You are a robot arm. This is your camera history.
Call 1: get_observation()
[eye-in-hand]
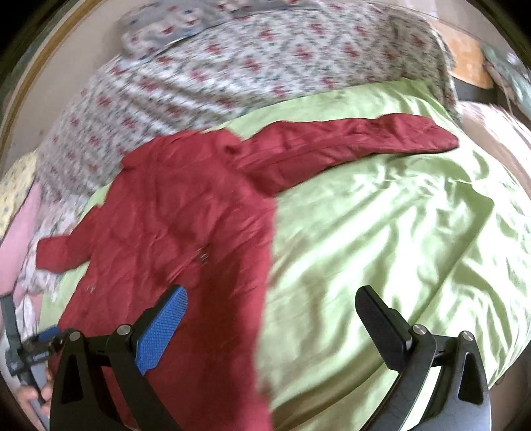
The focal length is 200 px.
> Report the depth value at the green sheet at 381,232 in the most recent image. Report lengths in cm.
24.3 cm.
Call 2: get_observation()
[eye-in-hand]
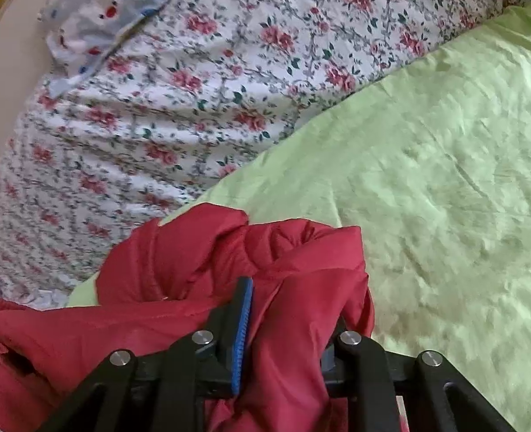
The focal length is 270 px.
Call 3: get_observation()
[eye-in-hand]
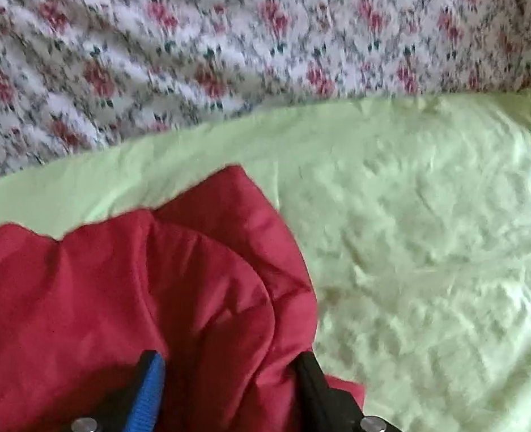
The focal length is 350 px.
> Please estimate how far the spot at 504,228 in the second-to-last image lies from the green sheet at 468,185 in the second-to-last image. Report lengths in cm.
5.6 cm.
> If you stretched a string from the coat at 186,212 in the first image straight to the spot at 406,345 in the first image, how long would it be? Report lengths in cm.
33.8 cm.
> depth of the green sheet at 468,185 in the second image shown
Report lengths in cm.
19.3 cm.
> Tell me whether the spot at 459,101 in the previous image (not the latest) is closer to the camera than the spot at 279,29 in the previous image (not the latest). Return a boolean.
True
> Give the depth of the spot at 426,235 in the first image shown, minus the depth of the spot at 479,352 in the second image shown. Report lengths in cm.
8.4 cm.
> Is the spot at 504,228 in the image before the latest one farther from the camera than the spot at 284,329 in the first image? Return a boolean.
False
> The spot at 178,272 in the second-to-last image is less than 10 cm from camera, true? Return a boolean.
False
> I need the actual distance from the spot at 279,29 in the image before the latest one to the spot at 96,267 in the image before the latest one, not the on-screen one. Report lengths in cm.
56.5 cm.
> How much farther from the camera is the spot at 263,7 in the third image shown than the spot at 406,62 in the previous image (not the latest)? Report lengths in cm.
7.4 cm.
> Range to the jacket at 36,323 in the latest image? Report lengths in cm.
11.3 cm.
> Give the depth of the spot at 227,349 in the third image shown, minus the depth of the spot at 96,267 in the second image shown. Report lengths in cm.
-39.6 cm.
